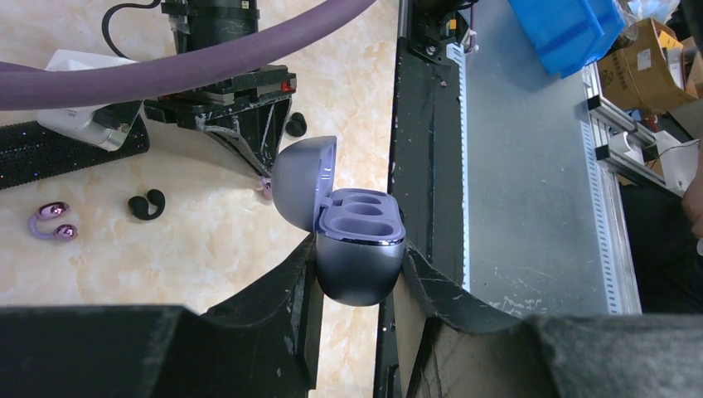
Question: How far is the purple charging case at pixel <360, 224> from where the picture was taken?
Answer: I'd estimate 10.8 cm.

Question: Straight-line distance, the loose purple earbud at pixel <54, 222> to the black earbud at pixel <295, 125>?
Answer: Best guess: 21.7 cm.

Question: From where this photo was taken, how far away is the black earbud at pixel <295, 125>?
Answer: Somewhere near 37.6 cm.

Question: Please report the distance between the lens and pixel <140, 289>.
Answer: 27.4 cm.

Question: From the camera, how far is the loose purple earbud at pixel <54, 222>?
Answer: It's 25.6 cm away.

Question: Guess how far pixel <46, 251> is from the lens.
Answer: Roughly 25.0 cm from the viewpoint.

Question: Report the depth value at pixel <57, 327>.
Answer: Maybe 3.3 cm.

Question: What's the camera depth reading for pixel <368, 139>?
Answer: 43.4 cm or so.

